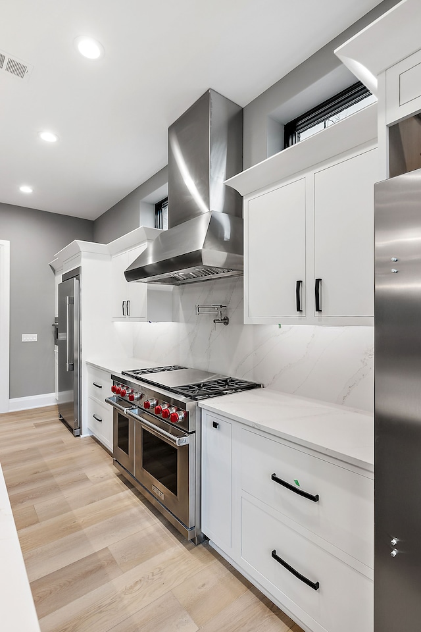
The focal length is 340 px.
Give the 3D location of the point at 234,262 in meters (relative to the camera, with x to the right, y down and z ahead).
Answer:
(0.16, -0.35, 2.28)

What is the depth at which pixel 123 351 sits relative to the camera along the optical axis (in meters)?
4.32

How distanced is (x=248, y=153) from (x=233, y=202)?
380 millimetres

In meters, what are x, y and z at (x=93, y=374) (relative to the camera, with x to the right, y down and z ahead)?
(-1.31, 0.65, 3.85)

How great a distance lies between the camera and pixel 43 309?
16.7 ft

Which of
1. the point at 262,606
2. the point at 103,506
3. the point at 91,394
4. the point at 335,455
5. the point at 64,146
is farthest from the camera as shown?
the point at 91,394

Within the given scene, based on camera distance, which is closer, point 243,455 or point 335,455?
point 335,455

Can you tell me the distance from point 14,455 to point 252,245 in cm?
310

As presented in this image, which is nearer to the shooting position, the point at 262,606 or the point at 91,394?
the point at 262,606

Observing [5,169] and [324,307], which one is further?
[5,169]

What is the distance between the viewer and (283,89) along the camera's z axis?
2256 millimetres

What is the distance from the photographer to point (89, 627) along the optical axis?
1.52m

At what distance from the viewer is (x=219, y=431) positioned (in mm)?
1901

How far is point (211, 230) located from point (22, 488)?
98.7 inches

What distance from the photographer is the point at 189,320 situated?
3.26 metres

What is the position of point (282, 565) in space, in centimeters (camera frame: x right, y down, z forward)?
(32, 110, 152)

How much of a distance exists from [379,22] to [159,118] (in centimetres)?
202

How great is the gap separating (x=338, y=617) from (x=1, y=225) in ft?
17.8

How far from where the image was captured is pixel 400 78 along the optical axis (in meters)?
1.15

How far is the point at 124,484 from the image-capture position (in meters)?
2.79

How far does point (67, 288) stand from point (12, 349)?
138cm

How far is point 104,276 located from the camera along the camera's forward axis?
420cm

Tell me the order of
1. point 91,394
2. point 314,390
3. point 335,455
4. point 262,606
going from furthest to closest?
point 91,394 > point 314,390 > point 262,606 > point 335,455
